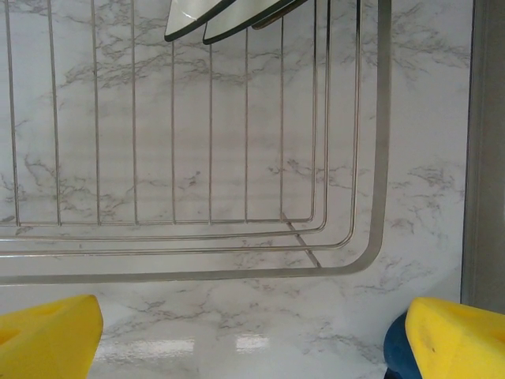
(1) For pointing straight at the round white plate at 188,15, is the needed shift up or down in the camera frame?
Solution: Up.
(2) How far would my fingertips travel in a straight line to get to the dish rack at 183,237?
Solution: 19.8cm.
(3) sideways move needed to align with the round white plate at 188,15?
Solution: 4.7cm to the left.
